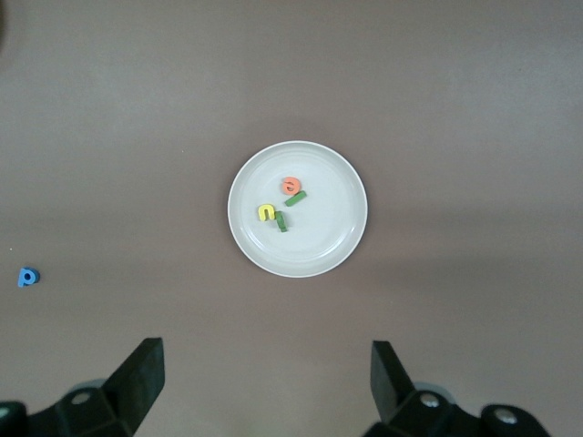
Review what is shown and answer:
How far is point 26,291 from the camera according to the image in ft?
1.866

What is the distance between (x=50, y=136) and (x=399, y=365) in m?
0.582

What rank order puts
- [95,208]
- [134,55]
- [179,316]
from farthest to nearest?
[179,316] > [95,208] > [134,55]

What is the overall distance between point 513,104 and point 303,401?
0.562 meters

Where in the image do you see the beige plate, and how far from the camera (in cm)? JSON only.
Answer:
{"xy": [328, 228], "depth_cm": 52.7}

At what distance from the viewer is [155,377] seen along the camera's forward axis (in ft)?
0.466

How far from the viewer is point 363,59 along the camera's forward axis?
479mm

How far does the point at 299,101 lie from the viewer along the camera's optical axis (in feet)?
1.618

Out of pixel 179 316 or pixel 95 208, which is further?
pixel 179 316

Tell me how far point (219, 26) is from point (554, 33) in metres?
0.447

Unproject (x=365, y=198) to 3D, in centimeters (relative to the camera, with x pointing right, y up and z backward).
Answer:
(10.1, 3.0, -49.5)

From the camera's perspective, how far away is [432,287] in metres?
0.544

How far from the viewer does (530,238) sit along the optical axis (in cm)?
52.3

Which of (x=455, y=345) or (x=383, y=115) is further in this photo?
(x=455, y=345)

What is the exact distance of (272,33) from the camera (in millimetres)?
476

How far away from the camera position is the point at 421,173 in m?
0.509

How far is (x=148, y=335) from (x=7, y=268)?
247 millimetres

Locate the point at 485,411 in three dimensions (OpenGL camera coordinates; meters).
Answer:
(0.054, -0.054, -0.099)
